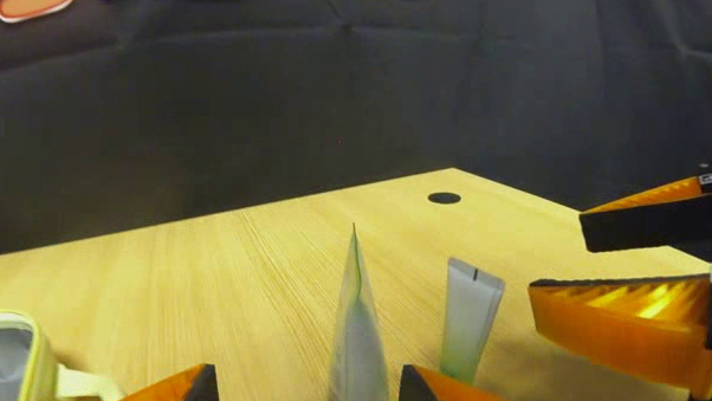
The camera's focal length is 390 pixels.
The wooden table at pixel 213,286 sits 39.8 cm from the camera.
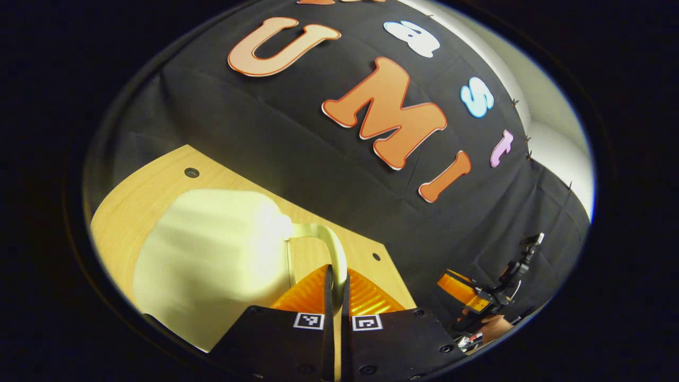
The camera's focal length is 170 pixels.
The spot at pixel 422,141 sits 59.2 cm from the camera.
